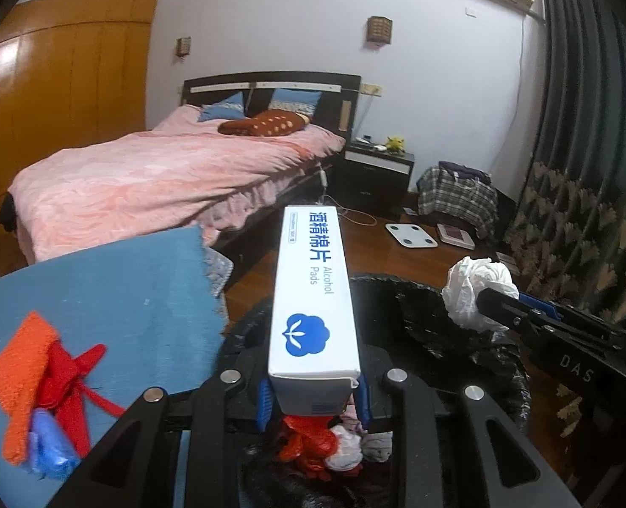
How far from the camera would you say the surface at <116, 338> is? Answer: 0.23 m.
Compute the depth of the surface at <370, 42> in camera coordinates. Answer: 1.51 m.
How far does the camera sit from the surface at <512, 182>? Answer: 1.59 m.
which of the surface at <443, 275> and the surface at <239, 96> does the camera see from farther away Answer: The surface at <239, 96>.
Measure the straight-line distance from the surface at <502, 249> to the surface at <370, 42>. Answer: 1.93 m.
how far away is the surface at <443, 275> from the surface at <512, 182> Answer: 1.19 m.
